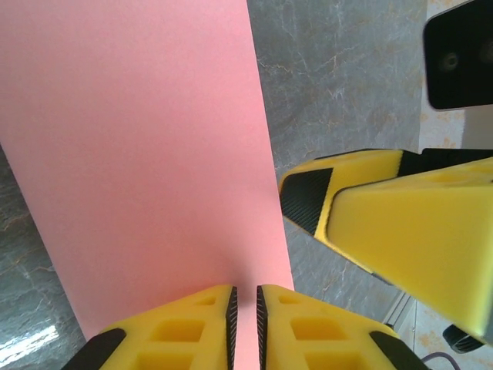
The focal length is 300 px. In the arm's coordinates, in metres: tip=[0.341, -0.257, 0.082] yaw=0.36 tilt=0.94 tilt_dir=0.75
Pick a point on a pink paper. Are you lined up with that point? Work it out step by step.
Pink paper: pixel (155, 154)
Where the gripper would land if lowered vertically: (128, 250)
Gap right in the picture ≈ -0.017 m (as if seen from straight overhead; perspective puts the point's pixel right of the landing spot)
Gap up in the picture ≈ 0.045 m
Picture right, in the arm's axes = (cos(yaw), sin(yaw)) = (cos(0.36), sin(0.36)) = (0.936, 0.352)
Picture up, in the arm's axes = (-sin(yaw), cos(yaw)) = (-0.352, 0.936)
Move = gap right · picture right + gap up · picture up = -0.017 · (0.936, 0.352) + 0.045 · (-0.352, 0.936) = (-0.032, 0.036) m
Goal = tip + move = (0.341, -0.257) + (-0.032, 0.036) = (0.309, -0.221) m
Distance to move = √((-0.032)² + 0.036²) = 0.048 m
Lined up (within 0.02 m)? 0.048 ≥ 0.02, so no
